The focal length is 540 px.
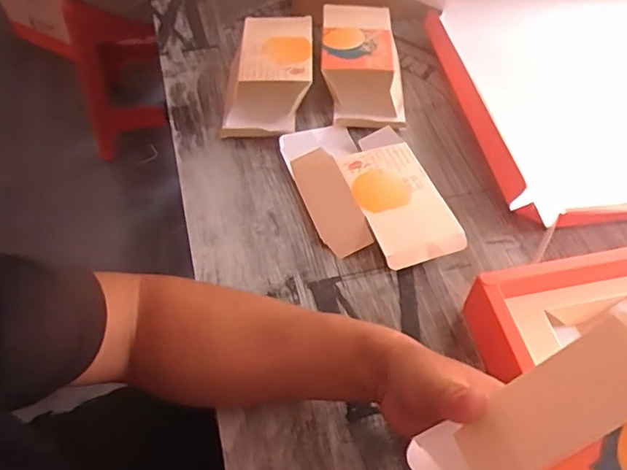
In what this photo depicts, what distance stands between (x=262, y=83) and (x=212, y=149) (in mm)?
96

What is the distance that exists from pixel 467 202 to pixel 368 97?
17.2 cm

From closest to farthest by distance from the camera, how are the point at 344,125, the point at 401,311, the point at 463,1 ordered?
the point at 401,311 → the point at 344,125 → the point at 463,1

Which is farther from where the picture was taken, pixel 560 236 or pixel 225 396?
pixel 560 236

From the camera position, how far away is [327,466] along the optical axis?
1.387 ft

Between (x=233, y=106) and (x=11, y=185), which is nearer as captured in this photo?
(x=233, y=106)

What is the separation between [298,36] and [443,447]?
51.3 centimetres

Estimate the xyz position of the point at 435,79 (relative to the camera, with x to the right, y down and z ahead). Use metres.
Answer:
(0.158, -0.201, 0.705)

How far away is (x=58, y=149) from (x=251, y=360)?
1470 millimetres

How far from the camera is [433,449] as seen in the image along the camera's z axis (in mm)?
330

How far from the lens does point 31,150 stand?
165.7cm

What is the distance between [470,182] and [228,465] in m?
0.377

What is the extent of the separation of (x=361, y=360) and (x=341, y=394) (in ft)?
0.112

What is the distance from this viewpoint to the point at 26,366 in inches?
13.99

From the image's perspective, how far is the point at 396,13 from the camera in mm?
760

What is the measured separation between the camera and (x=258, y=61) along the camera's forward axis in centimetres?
64.4

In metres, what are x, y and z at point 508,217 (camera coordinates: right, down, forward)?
(0.202, -0.018, 0.563)

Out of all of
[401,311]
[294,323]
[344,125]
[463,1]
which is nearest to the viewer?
[294,323]

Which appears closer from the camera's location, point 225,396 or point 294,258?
point 225,396

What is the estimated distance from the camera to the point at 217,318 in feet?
1.381

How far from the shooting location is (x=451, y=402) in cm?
29.8

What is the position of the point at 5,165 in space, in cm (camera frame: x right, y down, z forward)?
(-95.0, -21.5, 167.7)

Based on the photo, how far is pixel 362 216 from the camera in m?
0.540
